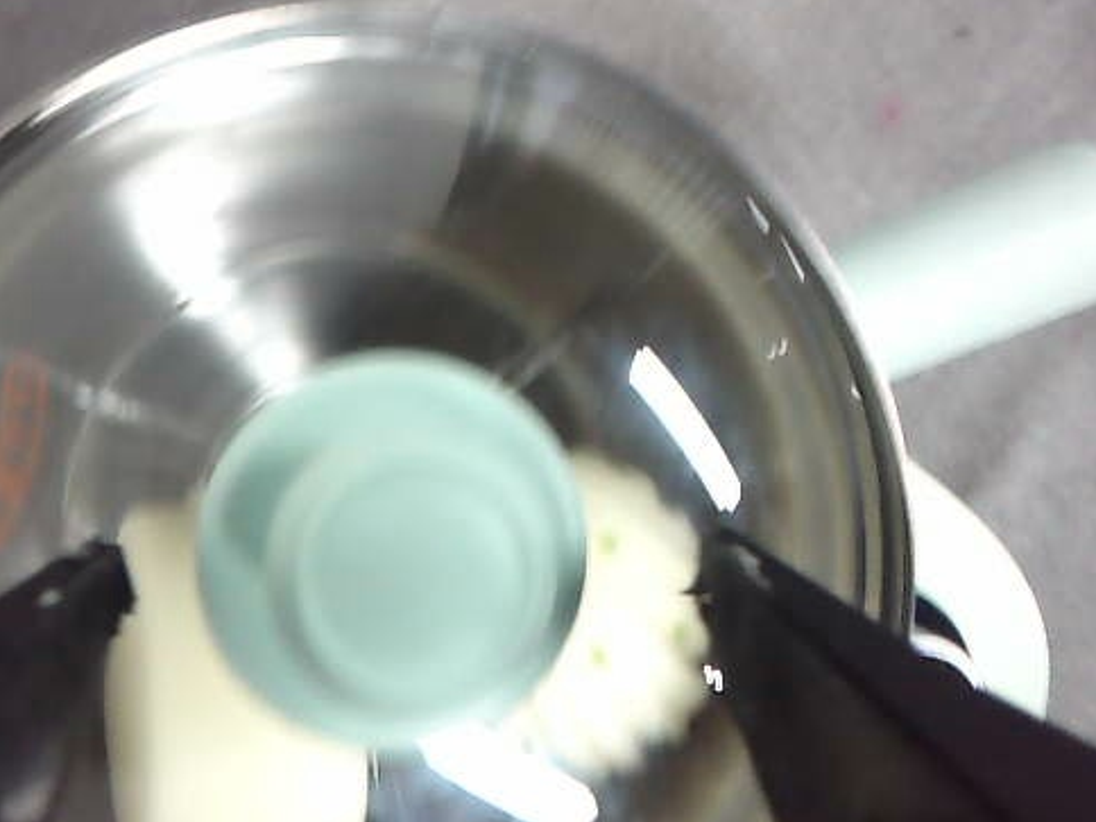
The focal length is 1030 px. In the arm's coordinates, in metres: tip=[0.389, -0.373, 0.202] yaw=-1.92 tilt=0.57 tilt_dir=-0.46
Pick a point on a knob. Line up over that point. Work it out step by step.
Knob: at (395, 549)
Spot straight below the gripper: (419, 567)
Error right in the picture ≈ -0.004 m
Error up in the picture ≈ 0.003 m
Picture right, in the arm's axes = (cos(yaw), sin(yaw)) = (cos(-1.92), sin(-1.92)) = (-0.342, -0.940)
Picture up, in the arm's axes = (-sin(yaw), cos(yaw)) = (0.940, -0.342)
Move = error right * picture right + error up * picture up = -0.004 * (-0.342, -0.940) + 0.003 * (0.940, -0.342) = (0.004, 0.003) m
Goal = tip + move = (0.389, -0.373) + (0.004, 0.003) = (0.393, -0.370) m
Distance to move = sqrt(0.004^2 + 0.003^2) = 0.005 m
Lined up already (within 0.02 m)? 0.005 < 0.02, so yes
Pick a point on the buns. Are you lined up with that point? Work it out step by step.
Buns: at (632, 617)
Spot straight below the gripper: (419, 567)
Error right in the picture ≈ 0.039 m
Error up in the picture ≈ -0.009 m
Picture right, in the arm's axes = (cos(yaw), sin(yaw)) = (cos(-1.92), sin(-1.92)) = (-0.342, -0.940)
Picture up, in the arm's axes = (-sin(yaw), cos(yaw)) = (0.940, -0.342)
Move = error right * picture right + error up * picture up = 0.039 * (-0.342, -0.940) + (-0.009) * (0.940, -0.342) = (-0.022, -0.034) m
Goal = tip + move = (0.389, -0.373) + (-0.022, -0.034) = (0.367, -0.407) m
Distance to move = sqrt((-0.022)^2 + (-0.034)^2) = 0.040 m
Lined up (within 0.02 m)? 0.040 >= 0.02, so no
